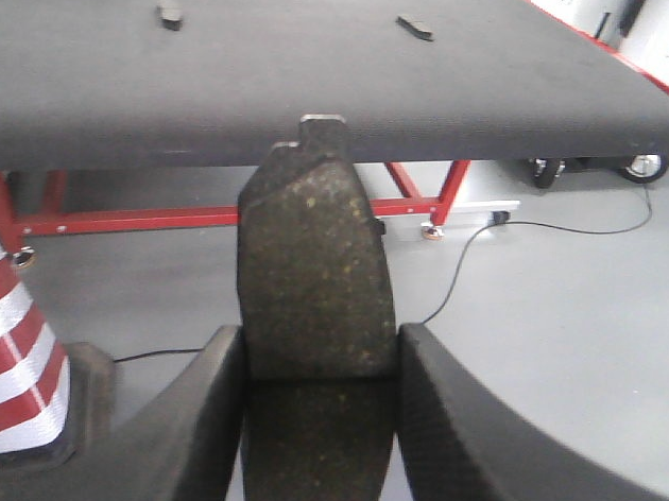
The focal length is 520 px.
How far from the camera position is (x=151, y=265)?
1.629 m

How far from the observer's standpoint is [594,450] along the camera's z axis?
4.601ft

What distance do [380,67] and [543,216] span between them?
1538 millimetres

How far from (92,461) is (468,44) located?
1037 millimetres

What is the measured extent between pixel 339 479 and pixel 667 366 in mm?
1872

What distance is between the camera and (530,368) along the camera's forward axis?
1575mm

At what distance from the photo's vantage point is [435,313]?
1676 millimetres

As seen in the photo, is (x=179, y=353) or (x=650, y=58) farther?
(x=650, y=58)

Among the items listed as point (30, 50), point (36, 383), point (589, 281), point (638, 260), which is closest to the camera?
point (30, 50)

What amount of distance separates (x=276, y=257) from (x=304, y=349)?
2.1cm

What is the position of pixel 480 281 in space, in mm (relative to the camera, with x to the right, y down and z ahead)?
(500, 107, 1818)

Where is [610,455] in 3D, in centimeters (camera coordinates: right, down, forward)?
(71.0, 53.0, 140.0)

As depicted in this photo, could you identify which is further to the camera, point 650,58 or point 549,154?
point 650,58

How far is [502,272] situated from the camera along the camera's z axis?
73.76 inches

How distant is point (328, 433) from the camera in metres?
0.117

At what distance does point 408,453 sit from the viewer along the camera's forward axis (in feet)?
0.349

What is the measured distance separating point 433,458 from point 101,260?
1.692m

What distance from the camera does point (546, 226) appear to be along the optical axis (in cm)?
211.6

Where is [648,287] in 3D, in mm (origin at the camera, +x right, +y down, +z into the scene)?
(1127, 130, 1929)

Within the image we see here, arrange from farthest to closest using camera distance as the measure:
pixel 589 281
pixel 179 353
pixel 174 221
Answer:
1. pixel 589 281
2. pixel 174 221
3. pixel 179 353

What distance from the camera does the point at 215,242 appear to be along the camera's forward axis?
1.753 meters

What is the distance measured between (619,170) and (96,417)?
240.4 cm
